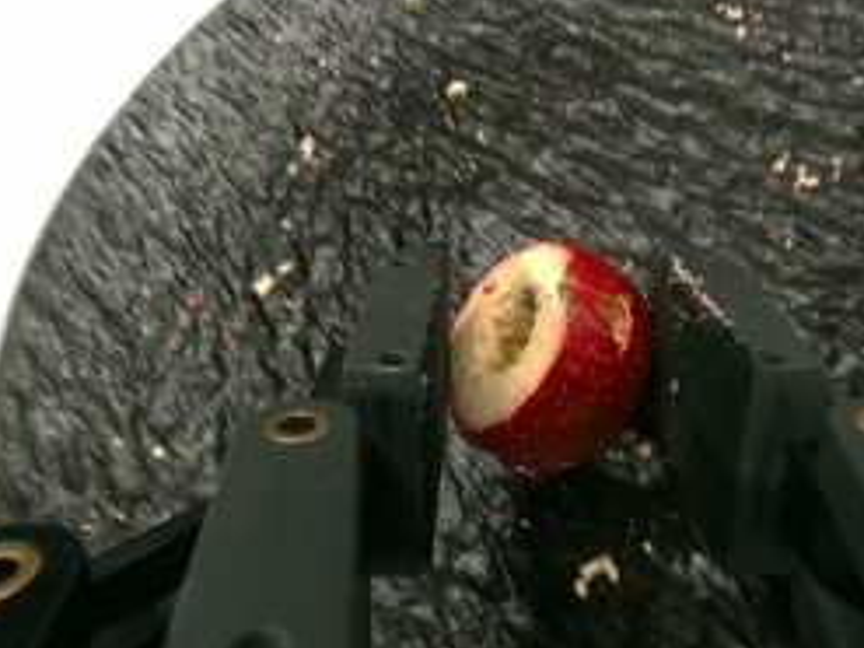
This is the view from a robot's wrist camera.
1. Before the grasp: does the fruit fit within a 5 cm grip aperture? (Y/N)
Y
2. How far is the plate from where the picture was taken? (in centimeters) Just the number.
13.3
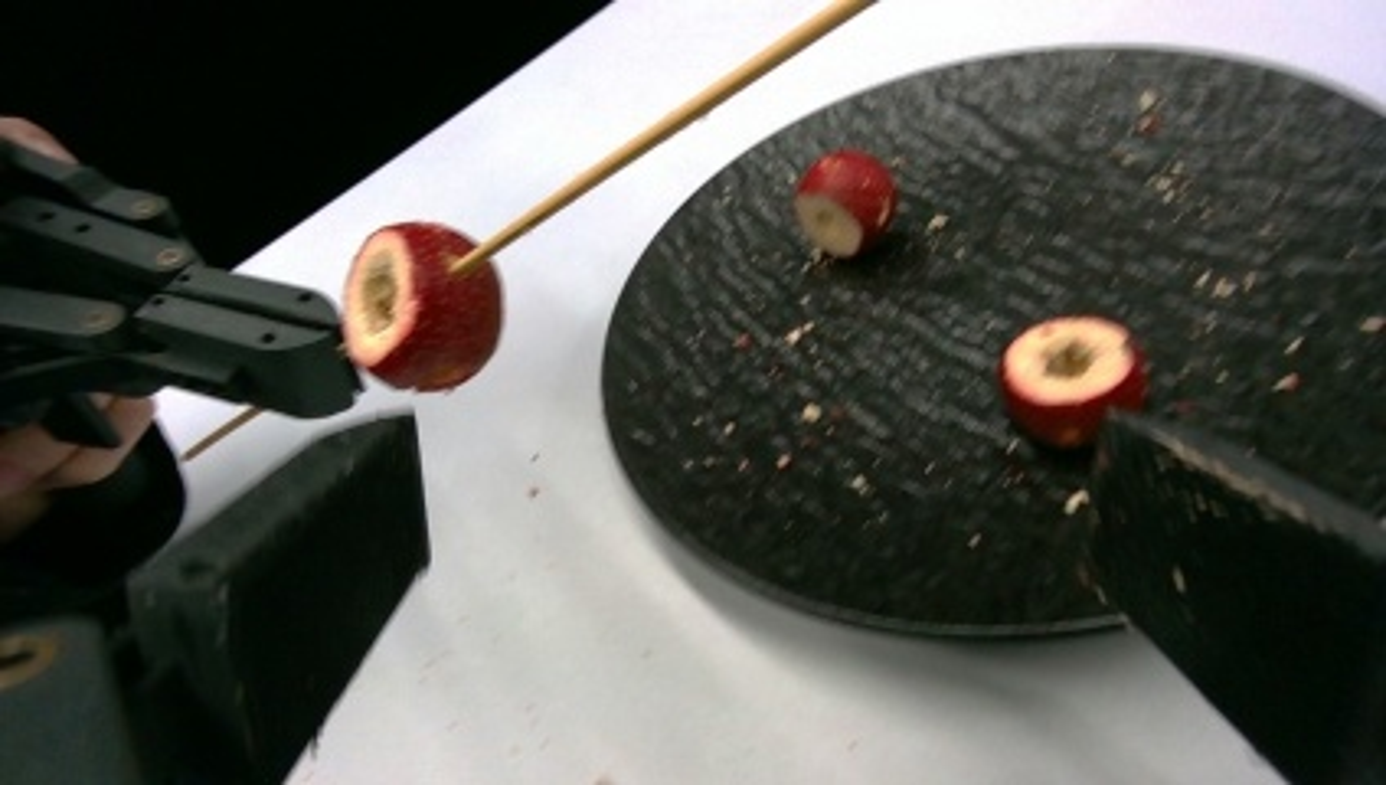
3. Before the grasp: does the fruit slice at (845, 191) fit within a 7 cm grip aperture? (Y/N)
Y
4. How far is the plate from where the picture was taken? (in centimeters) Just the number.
19.7
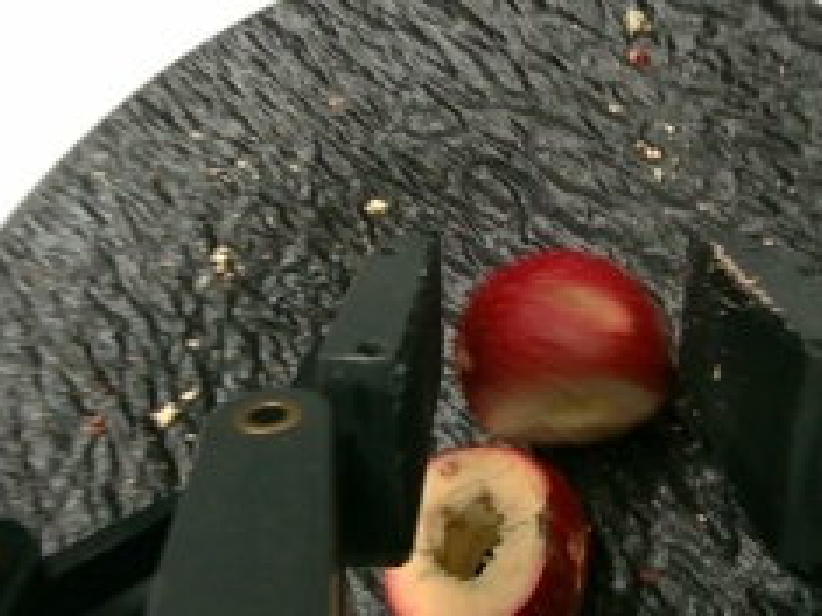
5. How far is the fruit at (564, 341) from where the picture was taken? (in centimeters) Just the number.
8.9
